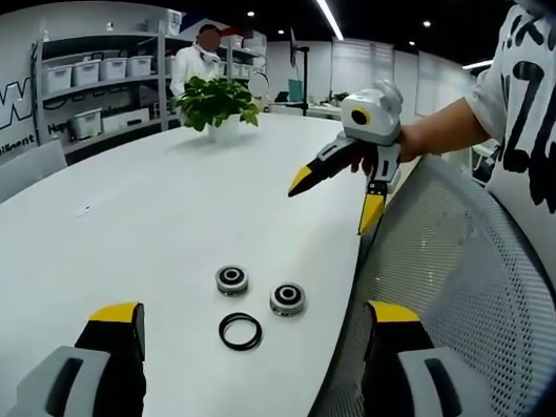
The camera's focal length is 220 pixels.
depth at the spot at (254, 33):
12 ft
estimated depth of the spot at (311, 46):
15 ft
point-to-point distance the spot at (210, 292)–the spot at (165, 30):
9 ft
